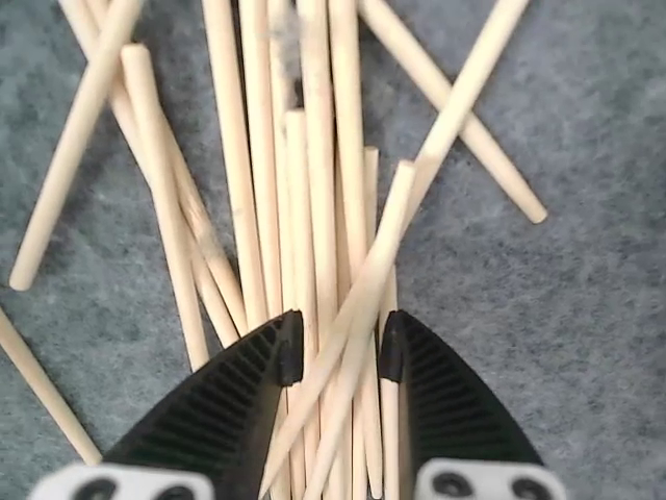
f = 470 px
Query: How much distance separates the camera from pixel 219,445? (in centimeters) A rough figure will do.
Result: ~8 cm
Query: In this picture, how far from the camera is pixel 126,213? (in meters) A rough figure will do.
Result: ~0.13 m
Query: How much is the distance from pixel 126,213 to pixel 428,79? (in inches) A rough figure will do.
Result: ~3 in
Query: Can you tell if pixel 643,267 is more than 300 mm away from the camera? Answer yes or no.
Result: No
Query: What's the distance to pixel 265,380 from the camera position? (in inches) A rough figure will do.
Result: ~4 in
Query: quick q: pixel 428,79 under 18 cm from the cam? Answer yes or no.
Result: Yes
